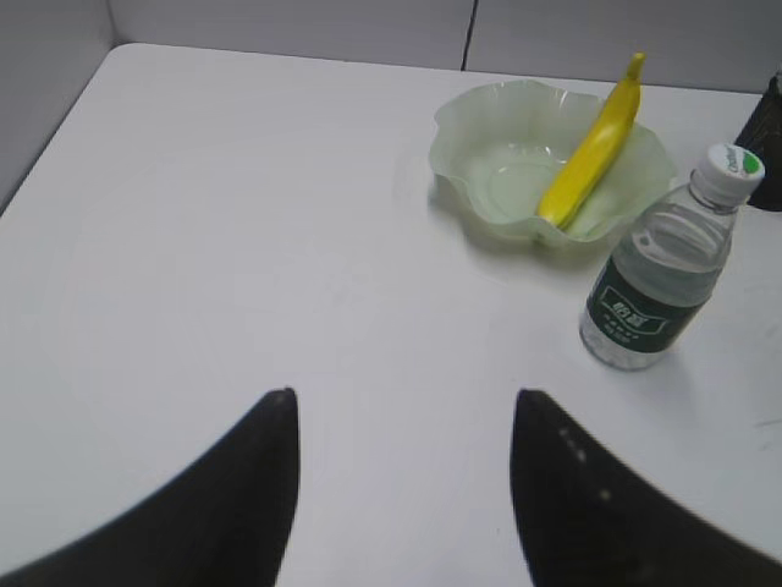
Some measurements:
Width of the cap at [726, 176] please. 0.030 m
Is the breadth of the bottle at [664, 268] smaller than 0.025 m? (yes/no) No
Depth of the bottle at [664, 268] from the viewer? 0.363 m
